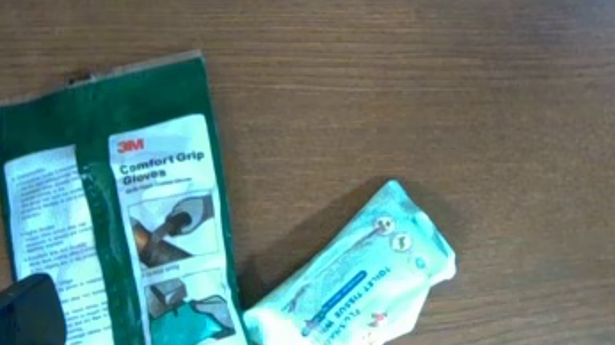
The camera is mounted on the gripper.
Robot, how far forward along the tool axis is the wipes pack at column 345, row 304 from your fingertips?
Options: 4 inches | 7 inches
7 inches
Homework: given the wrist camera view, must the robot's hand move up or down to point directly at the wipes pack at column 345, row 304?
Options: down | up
down
